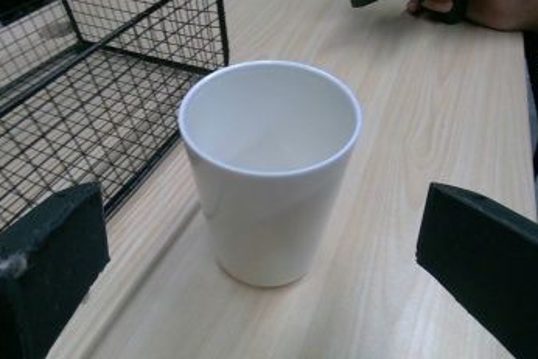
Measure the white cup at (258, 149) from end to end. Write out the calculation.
Actual size: about 11.0 cm
Edge pixels: (219, 263), (289, 62)
Size in the image = sqrt((289 - 219)^2 + (263 - 62)^2) = 213 px
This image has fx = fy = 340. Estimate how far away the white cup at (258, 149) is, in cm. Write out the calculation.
Depth = focal length * actual size / size in the image = 340 * 11.0 / 213 = 17.6 cm
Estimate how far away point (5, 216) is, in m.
0.232
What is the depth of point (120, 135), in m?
0.281
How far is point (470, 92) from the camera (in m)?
0.294
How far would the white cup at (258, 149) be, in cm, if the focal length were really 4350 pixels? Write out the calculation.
Depth = focal length * actual size / size in the image = 4350 * 11.0 / 213 = 224.6 cm
